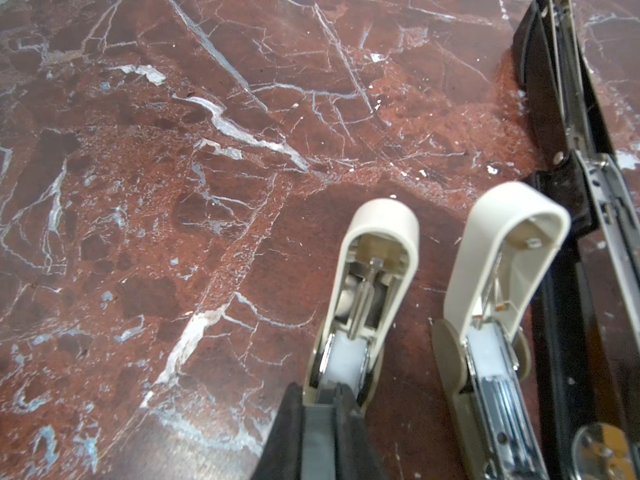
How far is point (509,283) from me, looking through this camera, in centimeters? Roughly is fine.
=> It's roughly 10 cm from the lens.
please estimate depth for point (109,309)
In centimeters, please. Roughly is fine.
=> 14 cm from the camera.
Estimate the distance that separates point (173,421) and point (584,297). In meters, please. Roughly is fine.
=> They're about 0.19 m apart.
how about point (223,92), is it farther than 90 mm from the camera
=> yes
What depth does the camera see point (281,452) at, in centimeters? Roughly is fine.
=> 6 cm, roughly.
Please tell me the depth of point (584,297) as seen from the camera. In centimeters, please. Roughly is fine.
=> Around 12 cm.
